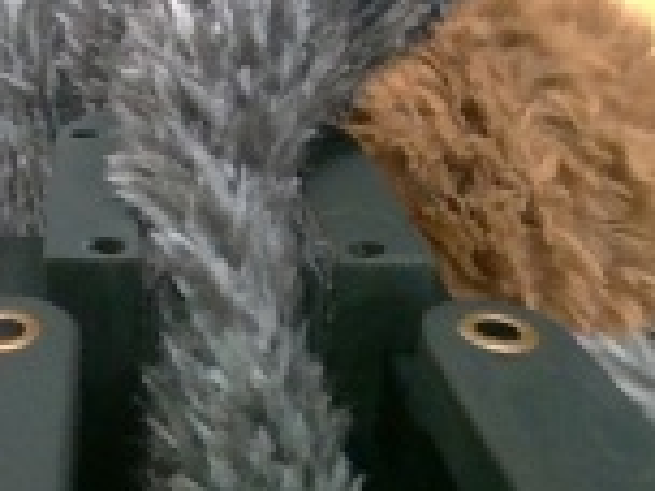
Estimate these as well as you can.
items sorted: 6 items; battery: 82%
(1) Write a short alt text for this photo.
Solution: Grey and brown fluffy fur seen up close behind dark gripper parts.
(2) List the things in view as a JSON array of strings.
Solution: ["grey fur", "brown fur", "dark gripper parts with holes"]
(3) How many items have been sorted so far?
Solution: 6 items
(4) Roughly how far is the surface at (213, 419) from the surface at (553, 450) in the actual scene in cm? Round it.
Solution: 3cm
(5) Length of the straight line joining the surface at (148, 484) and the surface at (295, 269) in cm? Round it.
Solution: 2cm
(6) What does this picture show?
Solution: A close-up of fluffy grey and brown furry material, with the grey fur running between the dark parts of what looks like a gripper.
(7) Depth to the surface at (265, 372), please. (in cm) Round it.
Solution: 8cm
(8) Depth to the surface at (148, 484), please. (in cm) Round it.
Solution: 8cm
